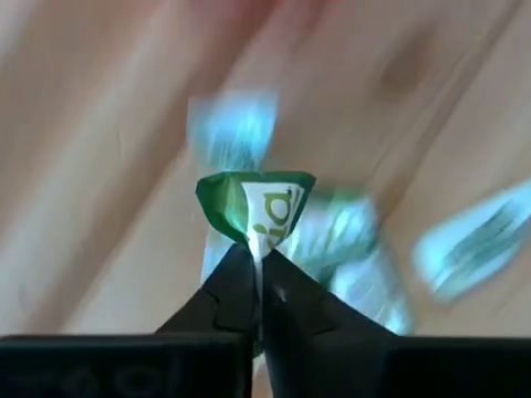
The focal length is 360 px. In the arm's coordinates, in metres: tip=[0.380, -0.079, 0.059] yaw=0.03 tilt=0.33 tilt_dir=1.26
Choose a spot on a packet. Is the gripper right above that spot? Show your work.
Packet: pixel (257, 210)
Where the gripper would land: (232, 238)
Offset right in the image ≈ -0.002 m
Offset up in the image ≈ 0.017 m
Image right, in the arm's axes = (cos(yaw), sin(yaw)) = (cos(0.03), sin(0.03)) = (1.000, 0.030)
Image up, in the arm's axes = (-sin(yaw), cos(yaw)) = (-0.030, 1.000)
Move = offset right · image right + offset up · image up = -0.002 · (1.000, 0.030) + 0.017 · (-0.030, 1.000) = (-0.003, 0.017) m
Goal = tip + move = (0.380, -0.079) + (-0.003, 0.017) = (0.377, -0.062) m
Distance to move = √((-0.003)² + 0.017²) = 0.017 m
Lined up (within 0.02 m)? 0.017 < 0.02, so yes
